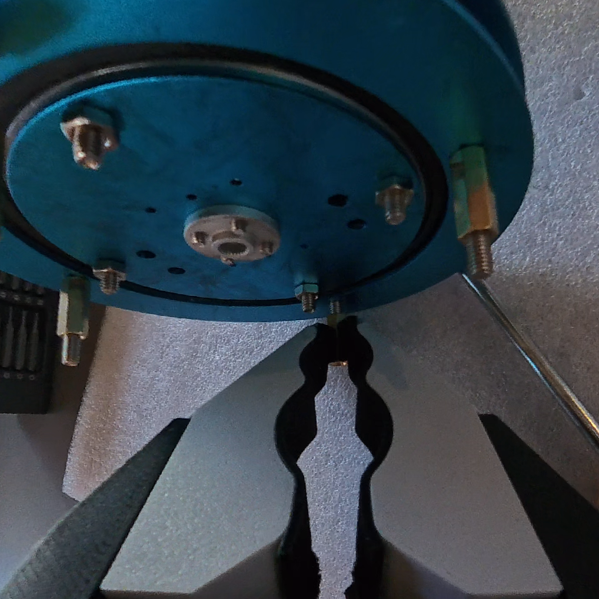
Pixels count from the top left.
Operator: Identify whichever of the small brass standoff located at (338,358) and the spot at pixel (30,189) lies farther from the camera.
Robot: small brass standoff located at (338,358)
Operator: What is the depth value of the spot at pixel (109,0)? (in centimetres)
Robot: 6.4
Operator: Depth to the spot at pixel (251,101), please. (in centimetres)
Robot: 7.3
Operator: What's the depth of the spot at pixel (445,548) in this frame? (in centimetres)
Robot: 6.3
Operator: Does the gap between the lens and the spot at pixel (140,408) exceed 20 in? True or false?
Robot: false
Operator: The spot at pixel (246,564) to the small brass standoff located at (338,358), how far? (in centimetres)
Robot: 7.6
